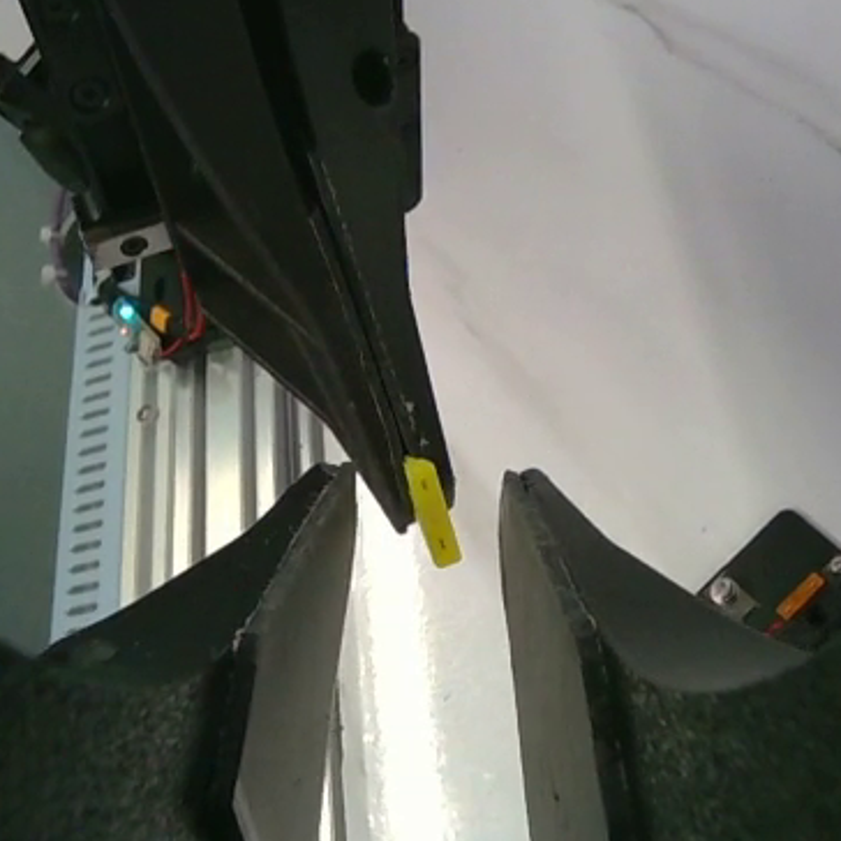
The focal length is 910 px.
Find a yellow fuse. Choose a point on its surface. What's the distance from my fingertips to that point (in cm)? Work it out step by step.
Where the fingertips would meet: pixel (408, 486), depth: about 14.9 cm
Yellow fuse: pixel (428, 502), depth: about 17.0 cm
Ahead = object depth - fingertip depth = 17.0 - 14.9 = 2.1 cm
Right of the fingertips: about 0.3 cm
Down from the fingertips: about 0.6 cm
Total distance = sqrt(ahead^2 + right^2 + down^2) = sqrt(2.1^2 + 0.3^2 + 0.6^2) = 2.2 cm
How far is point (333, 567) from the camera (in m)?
0.12
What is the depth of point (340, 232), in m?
0.17
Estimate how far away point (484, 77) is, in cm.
52.4
